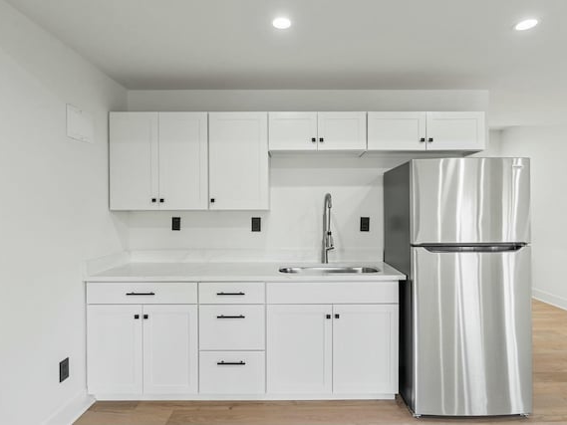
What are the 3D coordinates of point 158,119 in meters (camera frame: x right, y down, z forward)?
(-0.92, -0.68, 2.88)

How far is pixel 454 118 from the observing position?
2841 millimetres

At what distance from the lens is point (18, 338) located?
196 centimetres

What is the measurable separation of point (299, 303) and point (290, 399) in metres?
0.67

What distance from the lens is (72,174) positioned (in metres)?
2.43

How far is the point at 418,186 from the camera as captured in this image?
2366 millimetres

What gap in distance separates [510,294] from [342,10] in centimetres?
192

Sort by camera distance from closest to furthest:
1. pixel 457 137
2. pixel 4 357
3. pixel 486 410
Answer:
1. pixel 4 357
2. pixel 486 410
3. pixel 457 137

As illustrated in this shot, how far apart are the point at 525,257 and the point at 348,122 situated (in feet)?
4.82

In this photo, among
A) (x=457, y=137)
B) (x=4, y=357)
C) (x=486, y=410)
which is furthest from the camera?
(x=457, y=137)

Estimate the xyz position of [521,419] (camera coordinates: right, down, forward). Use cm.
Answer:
(149, 129, 236)

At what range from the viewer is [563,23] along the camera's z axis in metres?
2.00

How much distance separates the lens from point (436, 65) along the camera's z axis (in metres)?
2.61

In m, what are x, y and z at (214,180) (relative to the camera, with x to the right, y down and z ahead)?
(-0.51, -0.24, 2.88)

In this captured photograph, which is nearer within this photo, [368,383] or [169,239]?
[368,383]

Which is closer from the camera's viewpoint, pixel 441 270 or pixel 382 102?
pixel 441 270

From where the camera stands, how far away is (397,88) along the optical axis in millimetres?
3102

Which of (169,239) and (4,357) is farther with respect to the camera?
(169,239)

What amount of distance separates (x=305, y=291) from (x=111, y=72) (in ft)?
6.84

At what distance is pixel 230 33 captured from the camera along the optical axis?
2.19m

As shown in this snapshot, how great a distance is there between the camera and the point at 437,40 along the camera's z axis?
224 centimetres

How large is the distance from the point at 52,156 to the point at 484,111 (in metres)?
3.08

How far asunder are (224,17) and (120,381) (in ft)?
7.67
